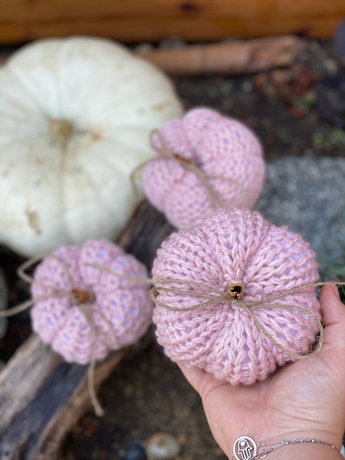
* **distance from camera to the wooden log at 228,56:** 42.4 inches.
